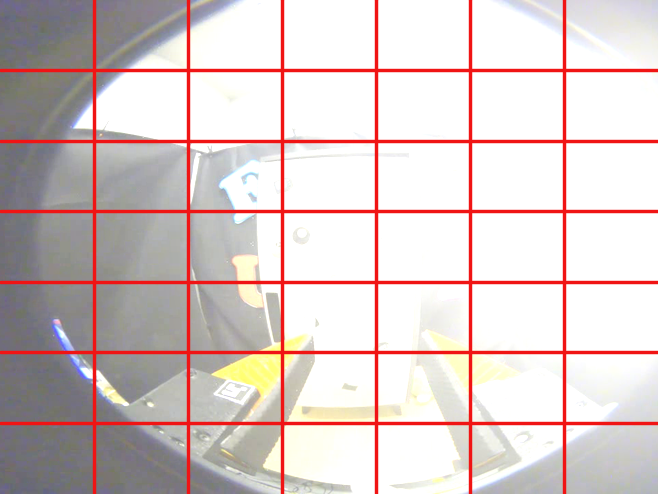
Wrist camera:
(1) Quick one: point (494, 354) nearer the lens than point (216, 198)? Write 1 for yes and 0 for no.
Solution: 1
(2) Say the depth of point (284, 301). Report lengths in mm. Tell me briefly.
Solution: Relative to the camera, point (284, 301) sits at a depth of 515 millimetres.
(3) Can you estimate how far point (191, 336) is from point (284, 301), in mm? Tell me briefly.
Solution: Point (191, 336) lies at a distance from point (284, 301) of about 977 millimetres.
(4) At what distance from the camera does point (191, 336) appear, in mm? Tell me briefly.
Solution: In camera coordinates, point (191, 336) has a depth of 1028 millimetres.
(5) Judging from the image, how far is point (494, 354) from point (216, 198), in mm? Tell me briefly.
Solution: The 3D distance between point (494, 354) and point (216, 198) comes to 1884 millimetres.
